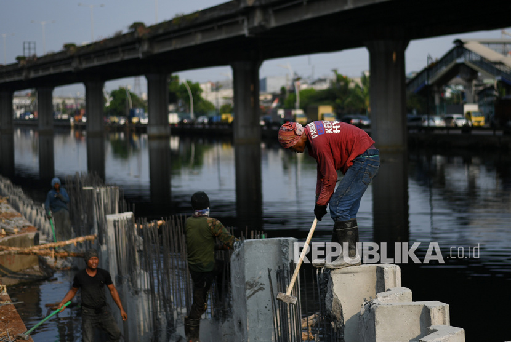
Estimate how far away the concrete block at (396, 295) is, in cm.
593.8
